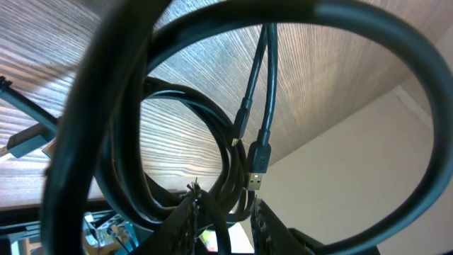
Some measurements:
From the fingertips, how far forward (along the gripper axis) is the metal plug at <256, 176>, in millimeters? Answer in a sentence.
Only counting the approach direction, the metal plug at <256, 176> is forward of the fingertip plane by 58 millimeters.
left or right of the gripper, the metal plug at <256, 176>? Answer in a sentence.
Relative to the end effector, the metal plug at <256, 176> falls on the right.
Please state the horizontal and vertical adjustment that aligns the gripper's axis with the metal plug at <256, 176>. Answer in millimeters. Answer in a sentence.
The in-plane displacement from the gripper axis to the metal plug at <256, 176> amounts to 21 millimeters right and 28 millimeters down.
